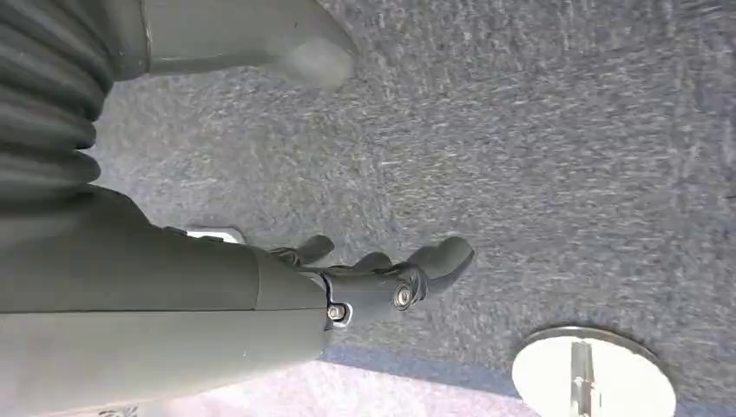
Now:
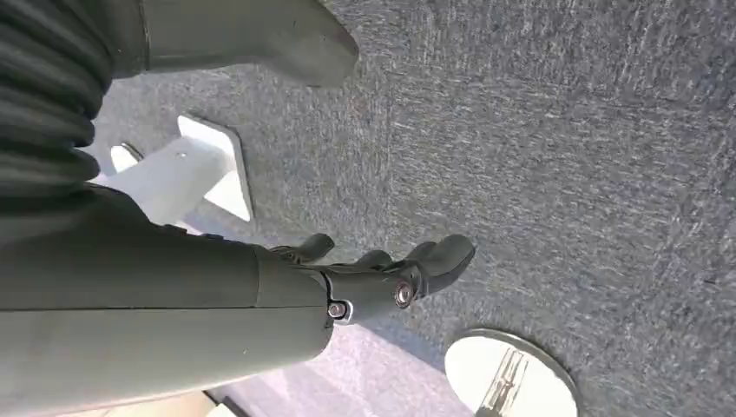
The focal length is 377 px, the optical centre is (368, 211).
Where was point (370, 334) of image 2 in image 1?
[428, 385]
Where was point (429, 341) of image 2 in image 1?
[490, 368]
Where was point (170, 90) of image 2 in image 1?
[163, 212]
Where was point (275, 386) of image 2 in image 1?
out of view
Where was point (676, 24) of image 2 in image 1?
out of view
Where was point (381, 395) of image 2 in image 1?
out of view
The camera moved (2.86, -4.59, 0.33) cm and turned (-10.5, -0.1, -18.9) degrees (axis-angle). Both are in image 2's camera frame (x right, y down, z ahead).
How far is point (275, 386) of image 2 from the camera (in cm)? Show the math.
Match in image 1: out of view, so can't triangulate
Depth ≈ 168.3 cm
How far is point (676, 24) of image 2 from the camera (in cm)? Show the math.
Match in image 1: out of view, so can't triangulate
Depth ≈ 42.3 cm
